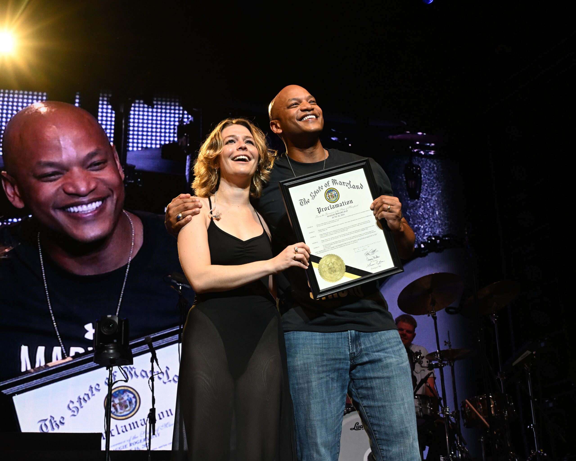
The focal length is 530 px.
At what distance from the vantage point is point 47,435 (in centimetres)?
375

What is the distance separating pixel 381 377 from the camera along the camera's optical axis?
1.81 metres

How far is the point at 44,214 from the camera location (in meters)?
4.66

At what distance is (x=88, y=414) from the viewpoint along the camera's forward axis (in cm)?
436

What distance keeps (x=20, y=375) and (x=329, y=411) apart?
3.48 meters

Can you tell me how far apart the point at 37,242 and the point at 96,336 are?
1.43m

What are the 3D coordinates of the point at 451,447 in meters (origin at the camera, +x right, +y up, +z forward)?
(1.37, -1.81, 4.43)

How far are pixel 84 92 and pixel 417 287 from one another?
352 cm

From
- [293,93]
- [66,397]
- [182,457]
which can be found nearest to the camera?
[182,457]

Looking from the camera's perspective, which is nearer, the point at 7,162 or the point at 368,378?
the point at 368,378

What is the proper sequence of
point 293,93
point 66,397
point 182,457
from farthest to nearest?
point 66,397
point 293,93
point 182,457

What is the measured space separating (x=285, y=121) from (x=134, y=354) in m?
3.06

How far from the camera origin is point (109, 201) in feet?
15.9

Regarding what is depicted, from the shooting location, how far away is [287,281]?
6.50 feet

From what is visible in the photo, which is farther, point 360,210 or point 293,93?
point 293,93

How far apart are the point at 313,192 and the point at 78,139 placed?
357cm

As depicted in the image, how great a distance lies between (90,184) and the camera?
15.6 ft

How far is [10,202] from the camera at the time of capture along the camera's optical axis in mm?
4637

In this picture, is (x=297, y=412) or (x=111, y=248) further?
(x=111, y=248)

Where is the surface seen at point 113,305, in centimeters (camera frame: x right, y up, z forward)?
(-152, -65, 462)

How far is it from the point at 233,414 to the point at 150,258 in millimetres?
3328

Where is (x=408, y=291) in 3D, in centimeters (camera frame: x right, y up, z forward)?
(106, -54, 465)

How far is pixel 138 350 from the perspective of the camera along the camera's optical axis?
460 centimetres
